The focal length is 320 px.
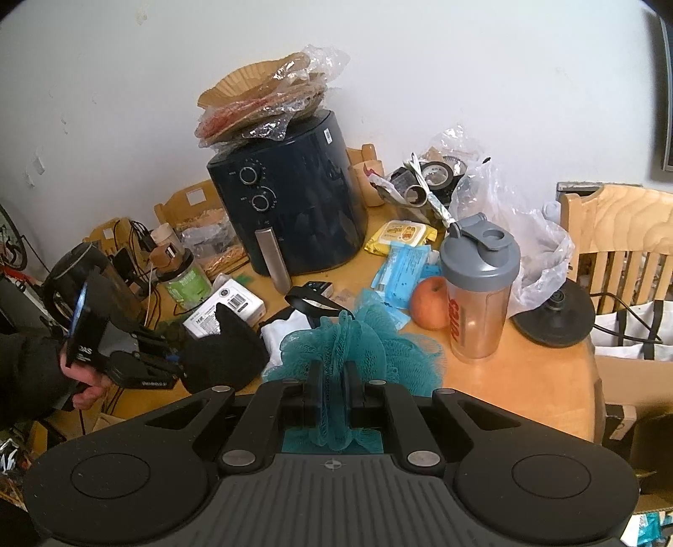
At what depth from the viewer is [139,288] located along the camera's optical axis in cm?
79.0

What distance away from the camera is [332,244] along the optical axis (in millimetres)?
575

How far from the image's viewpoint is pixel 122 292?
621 millimetres

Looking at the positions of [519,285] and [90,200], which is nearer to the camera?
[519,285]

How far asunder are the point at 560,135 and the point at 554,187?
160mm

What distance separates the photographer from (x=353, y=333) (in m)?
0.14

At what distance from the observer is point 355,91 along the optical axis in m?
0.67

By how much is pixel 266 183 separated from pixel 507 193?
383 millimetres

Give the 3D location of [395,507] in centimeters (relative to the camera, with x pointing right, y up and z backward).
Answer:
(1.1, -3.9, -4.7)

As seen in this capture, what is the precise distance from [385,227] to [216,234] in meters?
0.45

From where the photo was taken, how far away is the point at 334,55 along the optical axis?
1.454 ft

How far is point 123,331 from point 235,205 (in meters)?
0.31

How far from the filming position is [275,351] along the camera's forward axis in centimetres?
43.6

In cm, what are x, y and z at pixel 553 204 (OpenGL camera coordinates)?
(56.8, 22.5, -64.2)

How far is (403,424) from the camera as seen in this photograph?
0.07 m

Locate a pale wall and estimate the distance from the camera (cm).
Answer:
(462,63), 55.9 cm

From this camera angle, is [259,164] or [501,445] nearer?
[501,445]

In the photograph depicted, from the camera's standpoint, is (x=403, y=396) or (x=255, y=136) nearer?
(x=403, y=396)
